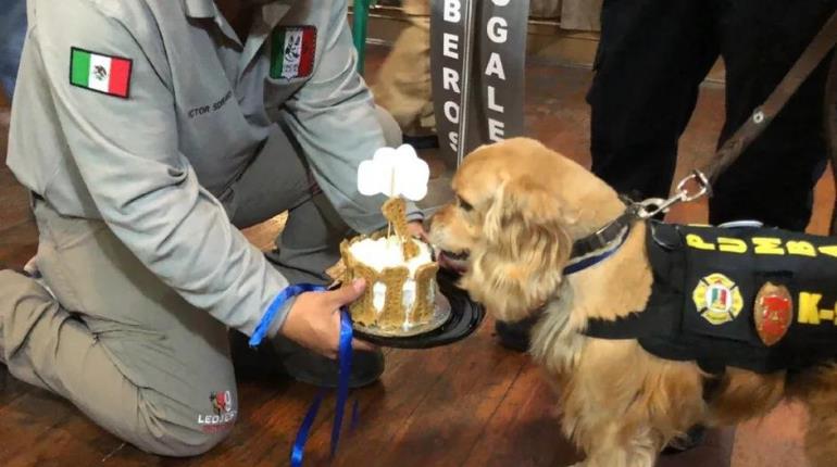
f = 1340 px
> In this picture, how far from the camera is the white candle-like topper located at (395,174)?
1.63 metres
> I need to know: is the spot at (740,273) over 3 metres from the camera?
No
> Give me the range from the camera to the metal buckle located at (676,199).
1.56 metres
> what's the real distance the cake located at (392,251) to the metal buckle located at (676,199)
0.35 metres
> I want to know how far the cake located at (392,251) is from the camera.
1.66 metres
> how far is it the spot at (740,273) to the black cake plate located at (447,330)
0.37 metres
